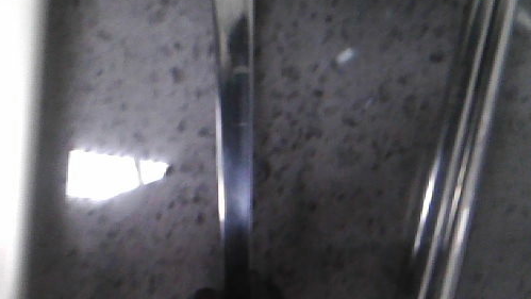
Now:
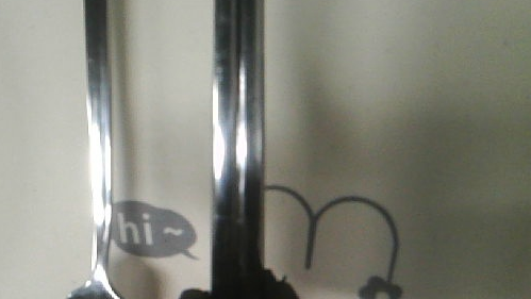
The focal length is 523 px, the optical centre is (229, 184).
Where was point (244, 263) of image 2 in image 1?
moved
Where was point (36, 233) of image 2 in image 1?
out of view
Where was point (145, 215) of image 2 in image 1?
out of view
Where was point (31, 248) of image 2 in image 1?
out of view
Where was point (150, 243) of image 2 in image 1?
out of view
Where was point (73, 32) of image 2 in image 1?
out of view
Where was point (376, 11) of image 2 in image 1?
out of view
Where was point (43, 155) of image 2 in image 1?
out of view
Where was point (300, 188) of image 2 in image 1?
out of view
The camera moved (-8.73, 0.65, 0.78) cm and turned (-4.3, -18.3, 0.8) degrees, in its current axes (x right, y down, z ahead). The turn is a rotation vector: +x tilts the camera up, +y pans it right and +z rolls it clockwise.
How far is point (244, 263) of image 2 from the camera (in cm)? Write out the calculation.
In image 1: it moved, so can't triangulate
Depth by eye ~ 10.9 cm
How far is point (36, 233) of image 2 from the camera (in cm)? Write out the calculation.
In image 1: out of view, so can't triangulate
Depth by eye ~ 17.5 cm
